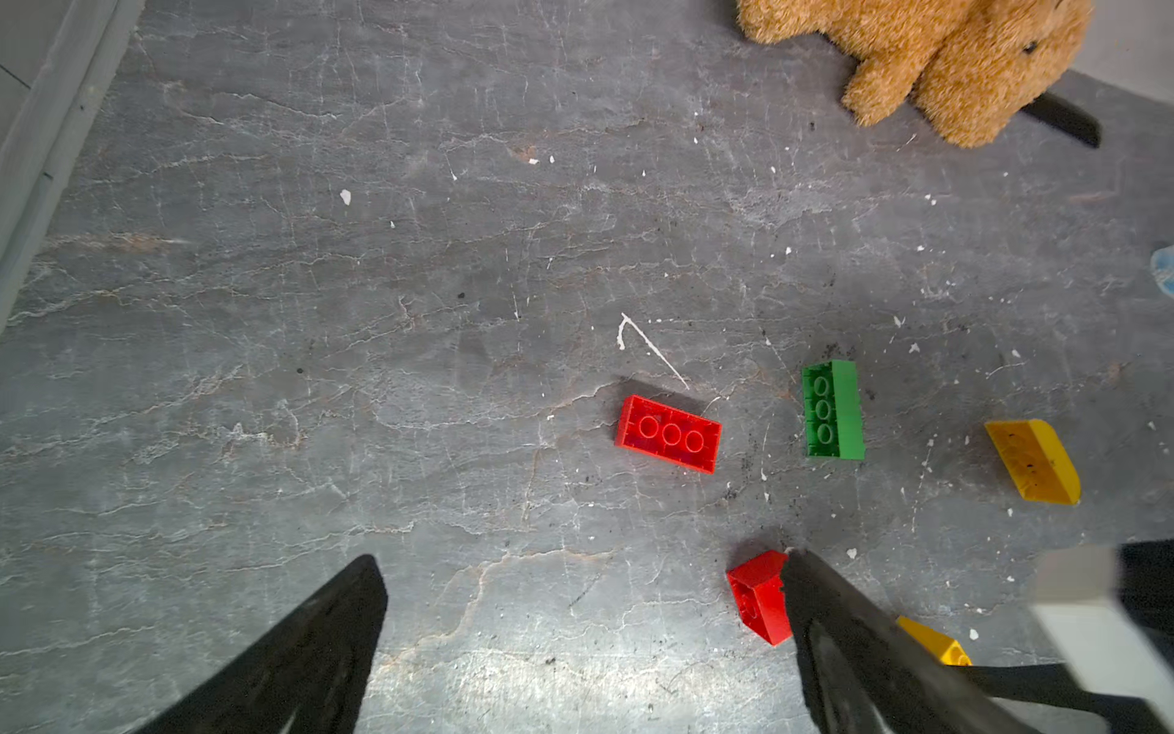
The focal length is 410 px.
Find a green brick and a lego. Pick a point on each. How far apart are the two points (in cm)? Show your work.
Green brick: pixel (829, 380), depth ≈ 29.2 cm
Lego: pixel (658, 429), depth ≈ 26.2 cm
Offset across the image ≈ 13.0 cm
Depth offset = 29.2 − 26.2 = 3.0 cm
Straight-line distance = √(offset across the image² + depth offset²) = √(13.0² + 3.0²) = 13.3 cm
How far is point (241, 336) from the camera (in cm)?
24.3
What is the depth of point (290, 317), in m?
0.250
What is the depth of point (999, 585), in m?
0.315
